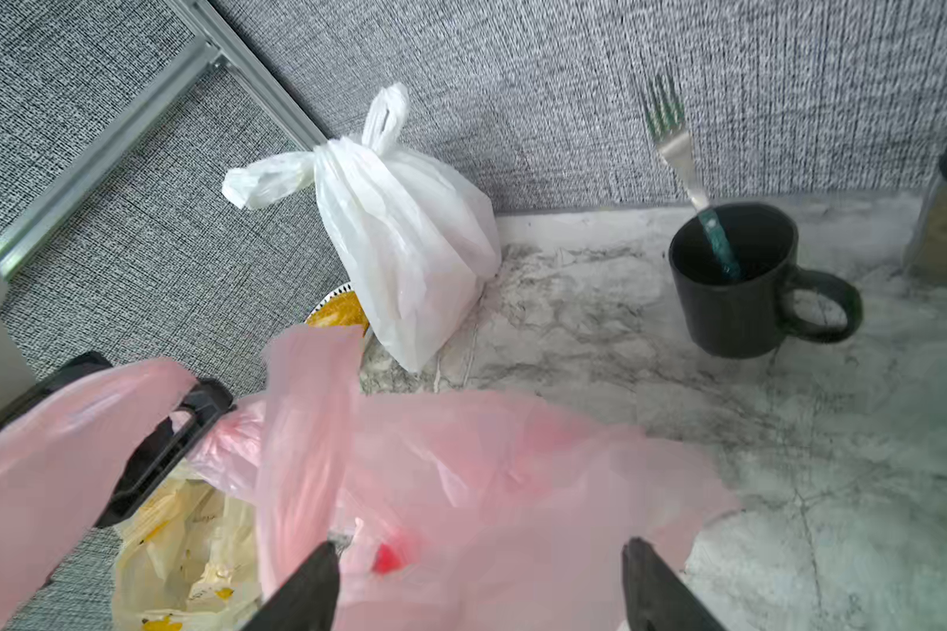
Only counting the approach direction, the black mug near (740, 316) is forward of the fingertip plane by 21.9 centimetres.
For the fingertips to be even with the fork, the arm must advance 28.5 centimetres.
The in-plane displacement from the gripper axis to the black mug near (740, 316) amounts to 19.8 centimetres to the right and 3.2 centimetres down.
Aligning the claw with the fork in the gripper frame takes 14.2 centimetres to the right and 9.3 centimetres up.
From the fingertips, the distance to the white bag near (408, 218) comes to 43.2 centimetres.
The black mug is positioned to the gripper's right.
